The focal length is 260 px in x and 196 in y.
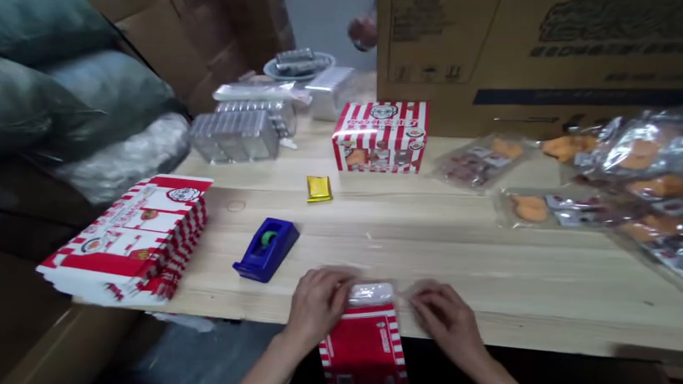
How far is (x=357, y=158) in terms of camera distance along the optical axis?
0.66m

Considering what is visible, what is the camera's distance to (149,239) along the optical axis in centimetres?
40.9

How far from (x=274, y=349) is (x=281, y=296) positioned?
158mm

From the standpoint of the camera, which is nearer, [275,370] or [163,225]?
[275,370]

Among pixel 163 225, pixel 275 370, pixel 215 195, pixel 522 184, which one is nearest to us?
pixel 275 370

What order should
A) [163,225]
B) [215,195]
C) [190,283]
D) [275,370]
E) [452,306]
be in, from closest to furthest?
1. [275,370]
2. [452,306]
3. [163,225]
4. [190,283]
5. [215,195]

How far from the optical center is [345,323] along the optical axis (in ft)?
1.22

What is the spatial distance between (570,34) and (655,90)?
26.2 centimetres

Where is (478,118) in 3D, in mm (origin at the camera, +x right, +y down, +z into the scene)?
(349, -242, 714)

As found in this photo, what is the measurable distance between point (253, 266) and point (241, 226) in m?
0.18

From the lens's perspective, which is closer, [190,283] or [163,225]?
[163,225]

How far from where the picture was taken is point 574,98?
0.63 meters

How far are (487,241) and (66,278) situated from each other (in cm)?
72.0

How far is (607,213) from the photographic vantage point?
53.0 cm

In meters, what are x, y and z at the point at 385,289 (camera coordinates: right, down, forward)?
(0.070, 0.208, 0.395)

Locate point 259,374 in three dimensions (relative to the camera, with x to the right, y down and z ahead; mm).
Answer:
(-100, 292, 276)

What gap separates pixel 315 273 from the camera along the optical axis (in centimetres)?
38.3

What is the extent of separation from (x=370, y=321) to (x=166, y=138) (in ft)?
3.23

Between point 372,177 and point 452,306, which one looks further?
point 372,177

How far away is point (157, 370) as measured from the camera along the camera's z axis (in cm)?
89.1

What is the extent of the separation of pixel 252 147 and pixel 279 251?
0.41 meters

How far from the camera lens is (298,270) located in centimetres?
49.5

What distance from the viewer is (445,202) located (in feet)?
1.90
